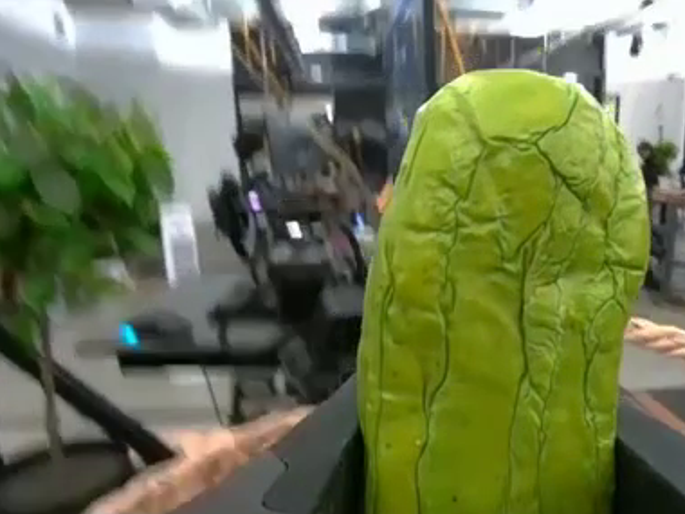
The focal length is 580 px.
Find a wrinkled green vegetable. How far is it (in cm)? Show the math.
Position in the image: (516, 229)
Edge pixels: (363, 334), (618, 362)
Span in pixels = √((618 - 363)² + (362 - 334)²) = 257 px
Real span ≈ 3.4 cm
Depth = focal length × real span / span in pixels = 580 × 3.4 / 257 = 7.7 cm
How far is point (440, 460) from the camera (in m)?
0.076
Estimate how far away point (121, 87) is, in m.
4.824
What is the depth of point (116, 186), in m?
0.425
